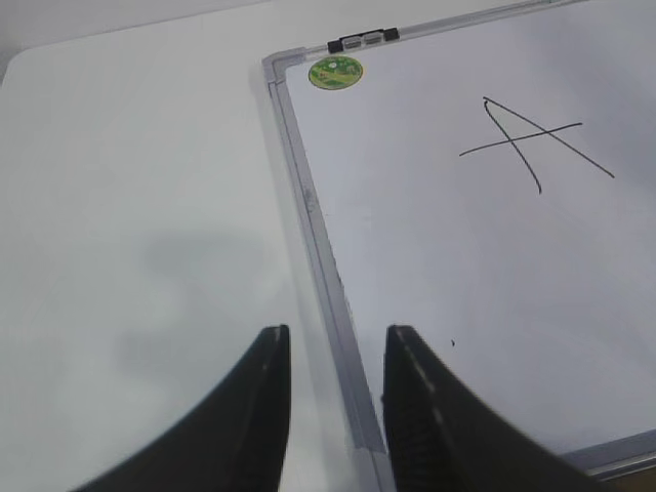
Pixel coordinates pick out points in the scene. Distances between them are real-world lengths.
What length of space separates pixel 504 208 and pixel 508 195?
0.048 ft

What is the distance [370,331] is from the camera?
0.334 meters

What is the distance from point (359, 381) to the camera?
12.38 inches

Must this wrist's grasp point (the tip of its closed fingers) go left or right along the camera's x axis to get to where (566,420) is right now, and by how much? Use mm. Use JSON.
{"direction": "right", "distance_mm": 133}

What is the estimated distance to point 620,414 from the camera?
0.290 metres

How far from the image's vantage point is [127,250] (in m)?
0.398

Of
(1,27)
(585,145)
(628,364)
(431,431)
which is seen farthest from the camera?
(1,27)

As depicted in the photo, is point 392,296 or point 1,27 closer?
point 392,296

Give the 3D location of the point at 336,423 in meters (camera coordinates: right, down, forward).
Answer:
(0.005, 0.116, 0.301)

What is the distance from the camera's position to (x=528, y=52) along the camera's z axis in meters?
0.502

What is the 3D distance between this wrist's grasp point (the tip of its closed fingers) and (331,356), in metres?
0.213

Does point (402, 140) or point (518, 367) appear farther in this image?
point (402, 140)

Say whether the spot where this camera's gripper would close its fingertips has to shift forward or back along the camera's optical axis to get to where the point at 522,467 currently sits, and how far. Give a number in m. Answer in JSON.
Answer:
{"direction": "back", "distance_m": 0.054}

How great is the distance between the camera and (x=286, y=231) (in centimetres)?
39.6

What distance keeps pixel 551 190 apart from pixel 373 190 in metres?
0.138

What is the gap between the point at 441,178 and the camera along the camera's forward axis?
0.411 m

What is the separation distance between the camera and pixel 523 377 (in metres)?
0.307

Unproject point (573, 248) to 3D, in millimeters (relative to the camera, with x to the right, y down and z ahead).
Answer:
(174, 14, 360)

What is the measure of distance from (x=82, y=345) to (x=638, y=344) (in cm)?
36.2

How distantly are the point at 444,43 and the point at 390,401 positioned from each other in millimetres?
487

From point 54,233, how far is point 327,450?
0.284 meters

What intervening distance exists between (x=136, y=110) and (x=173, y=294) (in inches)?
9.13

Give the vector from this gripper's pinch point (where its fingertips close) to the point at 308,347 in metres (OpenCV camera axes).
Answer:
(-0.016, 0.043, 0.213)

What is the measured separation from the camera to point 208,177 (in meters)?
0.441

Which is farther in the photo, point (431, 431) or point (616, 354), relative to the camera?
point (616, 354)

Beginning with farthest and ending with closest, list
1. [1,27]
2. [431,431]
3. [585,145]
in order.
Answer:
1. [1,27]
2. [585,145]
3. [431,431]

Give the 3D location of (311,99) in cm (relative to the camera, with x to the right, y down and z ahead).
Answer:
(-1.6, -12.5, 48.9)
